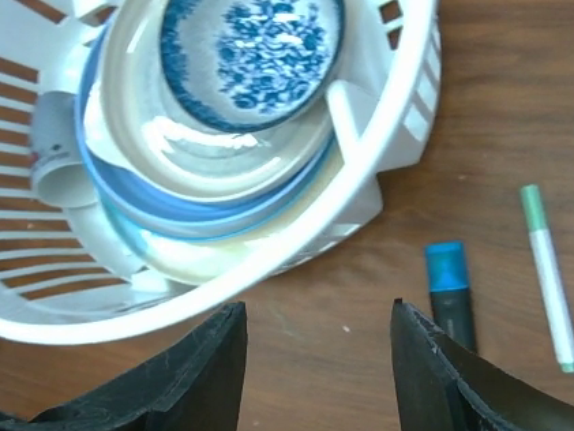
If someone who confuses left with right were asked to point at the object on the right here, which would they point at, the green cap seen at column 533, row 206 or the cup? the cup
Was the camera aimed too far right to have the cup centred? yes
